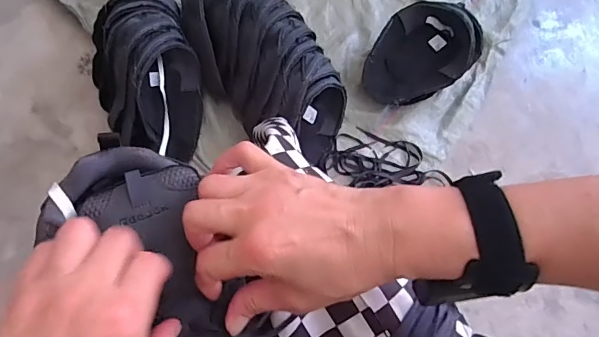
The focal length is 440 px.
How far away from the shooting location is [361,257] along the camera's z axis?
26.0 centimetres

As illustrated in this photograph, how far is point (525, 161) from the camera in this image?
3.048ft

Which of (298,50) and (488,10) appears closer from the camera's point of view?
(298,50)

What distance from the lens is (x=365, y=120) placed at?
90.0cm

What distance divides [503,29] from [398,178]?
0.437 m

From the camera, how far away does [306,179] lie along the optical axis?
0.290 m

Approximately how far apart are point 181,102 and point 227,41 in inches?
5.86

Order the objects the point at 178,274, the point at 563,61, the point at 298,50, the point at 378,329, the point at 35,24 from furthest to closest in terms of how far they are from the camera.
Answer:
1. the point at 563,61
2. the point at 35,24
3. the point at 298,50
4. the point at 378,329
5. the point at 178,274

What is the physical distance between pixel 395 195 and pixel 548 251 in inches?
3.18

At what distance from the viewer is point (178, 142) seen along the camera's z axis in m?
0.819

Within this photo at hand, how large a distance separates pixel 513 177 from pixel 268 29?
55.9 centimetres

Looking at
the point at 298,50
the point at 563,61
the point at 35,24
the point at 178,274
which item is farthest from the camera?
the point at 563,61

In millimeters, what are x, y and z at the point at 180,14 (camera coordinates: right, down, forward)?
(-244, -313, 858)

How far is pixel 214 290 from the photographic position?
11.83 inches

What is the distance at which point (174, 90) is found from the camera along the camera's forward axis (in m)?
0.831

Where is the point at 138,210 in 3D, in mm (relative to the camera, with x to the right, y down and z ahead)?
(-114, 30, 299)

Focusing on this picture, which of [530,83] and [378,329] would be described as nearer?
[378,329]

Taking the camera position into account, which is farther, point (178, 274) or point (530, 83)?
point (530, 83)

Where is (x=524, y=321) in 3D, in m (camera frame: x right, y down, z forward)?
(0.383, 0.263, 0.820)

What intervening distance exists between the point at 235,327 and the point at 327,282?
8.1 centimetres

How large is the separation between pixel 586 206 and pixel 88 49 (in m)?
0.915

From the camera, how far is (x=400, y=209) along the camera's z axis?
0.872ft

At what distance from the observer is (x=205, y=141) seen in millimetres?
851
